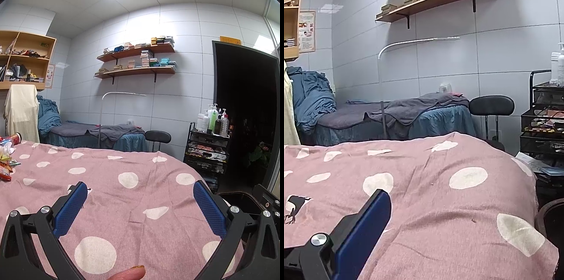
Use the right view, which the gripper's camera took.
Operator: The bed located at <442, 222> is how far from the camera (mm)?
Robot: Roughly 286 millimeters from the viewpoint.
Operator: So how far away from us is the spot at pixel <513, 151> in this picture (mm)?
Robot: Approximately 1527 millimeters.
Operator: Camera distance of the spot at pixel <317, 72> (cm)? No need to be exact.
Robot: Maybe 294 centimeters.
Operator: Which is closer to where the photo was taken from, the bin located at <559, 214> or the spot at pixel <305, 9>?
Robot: Looks like the bin located at <559, 214>.
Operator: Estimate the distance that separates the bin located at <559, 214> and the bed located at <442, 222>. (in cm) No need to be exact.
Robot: It's about 24 centimeters.
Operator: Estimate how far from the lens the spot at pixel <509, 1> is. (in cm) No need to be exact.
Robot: Maybe 126 centimeters.
